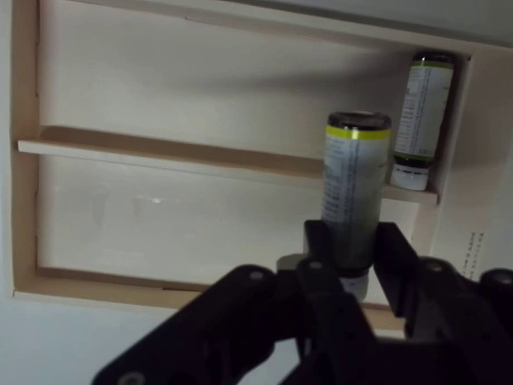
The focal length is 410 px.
> How far does the similar white bottle at (424, 109) extend at its longest? Give it in millimeters. Answer in a sentence.
I'd guess 79 millimetres.
> the similar white bottle at (424, 109), width
Give it in millimeters. Tell me briefly.
Just about 23 millimetres.
> Quick check: how far is the similar white bottle at (424, 109) from the white-labelled bottle at (356, 191)? Give it in millimeters. Tell me briefly.
110 millimetres
> What depth does the camera see the similar white bottle at (424, 109) at? Give it in millimeters. Tell me briefly.
Approximately 234 millimetres.
